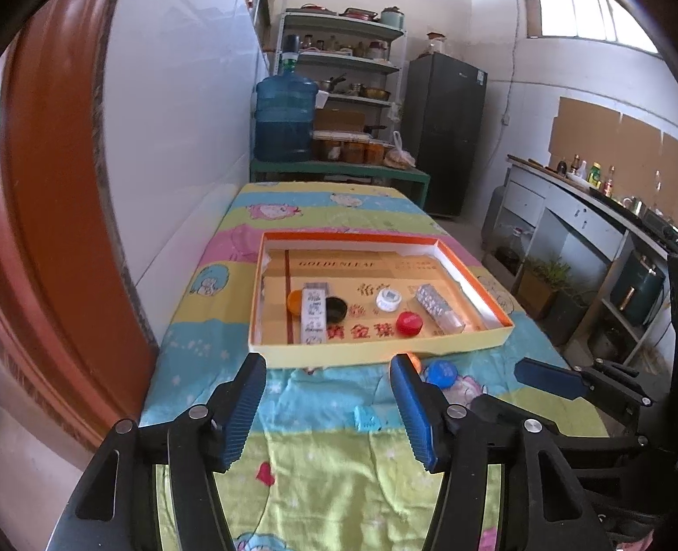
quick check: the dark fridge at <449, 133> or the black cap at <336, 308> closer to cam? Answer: That's the black cap.
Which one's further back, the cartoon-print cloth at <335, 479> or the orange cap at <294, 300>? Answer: The orange cap is deeper.
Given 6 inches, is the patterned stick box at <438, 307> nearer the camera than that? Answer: No.
